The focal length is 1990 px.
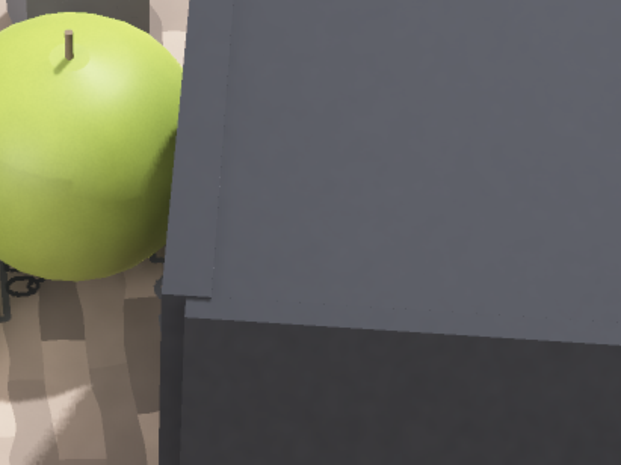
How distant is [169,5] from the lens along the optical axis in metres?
0.713

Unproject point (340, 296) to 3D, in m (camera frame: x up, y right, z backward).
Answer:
(-0.009, 0.004, -0.281)

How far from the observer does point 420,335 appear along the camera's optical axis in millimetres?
279

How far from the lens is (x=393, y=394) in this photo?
0.950 feet

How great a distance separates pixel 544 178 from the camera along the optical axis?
29.9 centimetres

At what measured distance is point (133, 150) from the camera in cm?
57.8

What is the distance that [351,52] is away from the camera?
314 mm

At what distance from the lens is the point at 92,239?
58.4cm

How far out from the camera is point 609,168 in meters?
0.301

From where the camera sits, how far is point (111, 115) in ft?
1.892
